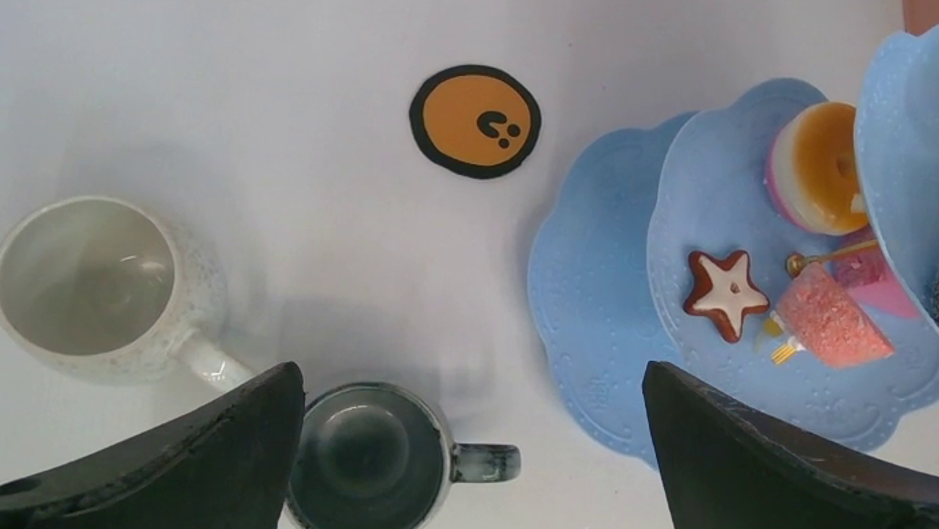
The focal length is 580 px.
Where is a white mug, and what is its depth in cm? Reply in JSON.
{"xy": [107, 284], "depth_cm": 32.5}
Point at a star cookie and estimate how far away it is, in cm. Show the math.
Position in the image: (726, 297)
Opposite edges: (726, 258), (726, 341)
Apparent size = 341 − 258 = 83 px
Real size ≈ 4.3 cm
Distance = focal length × real size / apparent size = 580 × 4.3 / 83 = 30.0 cm
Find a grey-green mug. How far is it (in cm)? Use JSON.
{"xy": [378, 467], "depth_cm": 34.9}
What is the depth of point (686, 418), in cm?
12.0
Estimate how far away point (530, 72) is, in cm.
41.2
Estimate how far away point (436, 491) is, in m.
0.283
